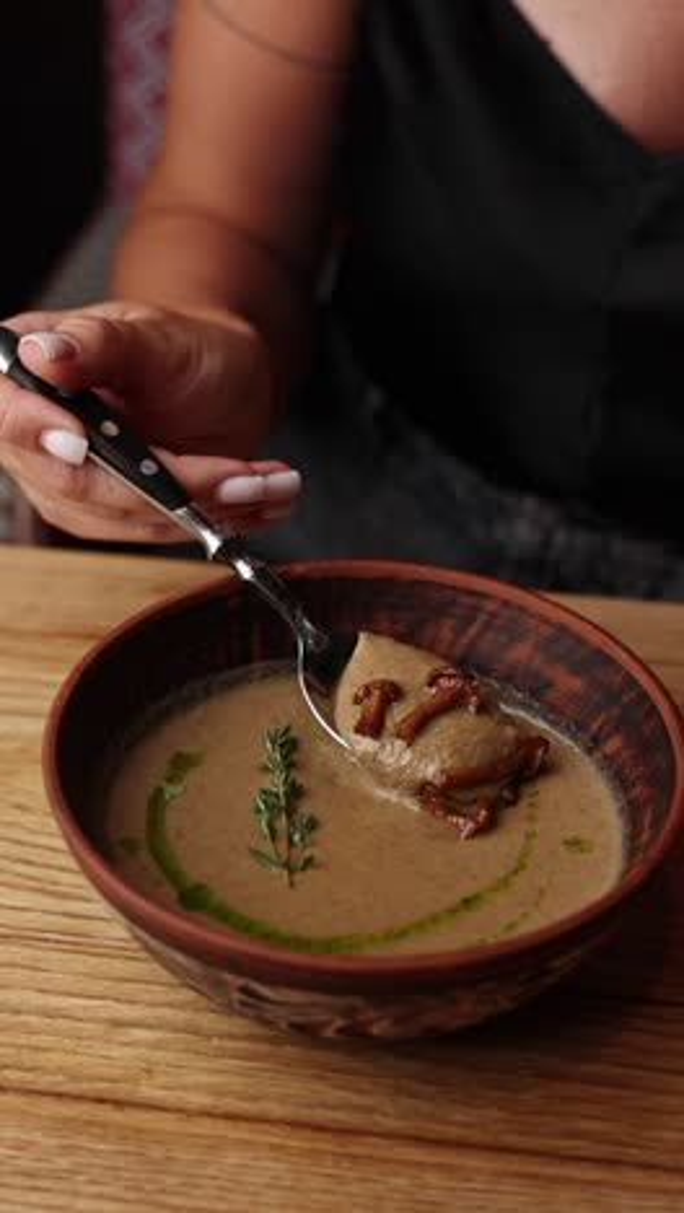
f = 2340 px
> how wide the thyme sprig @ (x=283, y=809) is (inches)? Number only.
0.6
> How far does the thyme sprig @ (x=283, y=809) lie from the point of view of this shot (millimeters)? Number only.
603
